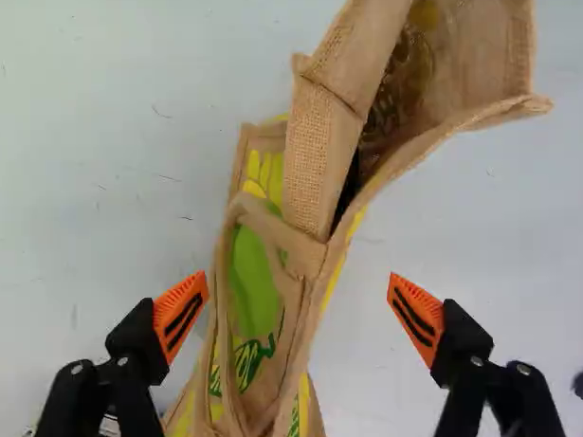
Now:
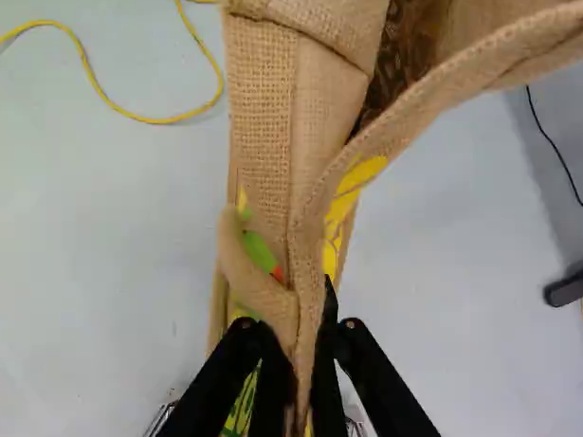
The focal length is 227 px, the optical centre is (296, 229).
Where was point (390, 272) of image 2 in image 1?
hidden
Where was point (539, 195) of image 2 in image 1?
out of view
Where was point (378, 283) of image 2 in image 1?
[395, 327]
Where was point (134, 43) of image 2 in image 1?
out of view
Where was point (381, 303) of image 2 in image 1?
[388, 353]
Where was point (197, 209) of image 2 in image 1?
[140, 134]
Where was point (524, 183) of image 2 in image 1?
out of view
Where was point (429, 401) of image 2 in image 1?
out of view
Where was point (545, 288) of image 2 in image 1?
[578, 377]
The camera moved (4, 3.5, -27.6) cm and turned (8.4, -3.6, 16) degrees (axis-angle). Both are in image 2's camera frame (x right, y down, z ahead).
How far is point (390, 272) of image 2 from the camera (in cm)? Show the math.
Same point in image 1: hidden, so can't triangulate
Depth by eye: about 70.7 cm
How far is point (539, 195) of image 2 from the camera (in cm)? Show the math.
Same point in image 1: out of view, so can't triangulate
Depth by eye: about 71.4 cm
